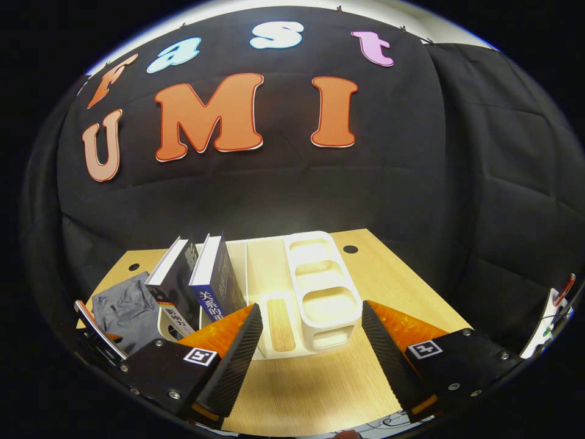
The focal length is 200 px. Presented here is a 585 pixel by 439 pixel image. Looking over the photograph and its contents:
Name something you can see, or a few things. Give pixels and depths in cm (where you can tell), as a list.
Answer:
- bookshelf (317,292): 29.2 cm
- schoolbag (122,305)

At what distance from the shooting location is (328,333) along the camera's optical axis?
0.838ft

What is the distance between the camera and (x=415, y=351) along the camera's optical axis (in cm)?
5.6

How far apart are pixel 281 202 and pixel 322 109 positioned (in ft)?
1.217

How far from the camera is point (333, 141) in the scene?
56.7 centimetres

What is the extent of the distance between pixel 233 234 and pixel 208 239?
375 millimetres

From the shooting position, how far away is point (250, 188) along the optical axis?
0.607m

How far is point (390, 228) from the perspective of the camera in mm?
772

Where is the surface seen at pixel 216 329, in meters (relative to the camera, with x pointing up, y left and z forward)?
(-0.080, 0.051, 0.100)

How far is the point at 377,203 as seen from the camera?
70.3 cm

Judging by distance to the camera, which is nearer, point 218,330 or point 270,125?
point 218,330

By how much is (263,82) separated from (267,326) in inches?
28.71

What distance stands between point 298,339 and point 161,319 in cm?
27.6

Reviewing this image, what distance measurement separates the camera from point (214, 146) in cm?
51.4

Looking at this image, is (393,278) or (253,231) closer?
(393,278)

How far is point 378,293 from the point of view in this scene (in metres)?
0.428

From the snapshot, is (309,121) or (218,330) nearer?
(218,330)

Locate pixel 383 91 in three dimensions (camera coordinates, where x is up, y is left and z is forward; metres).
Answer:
(0.516, -0.309, 0.487)
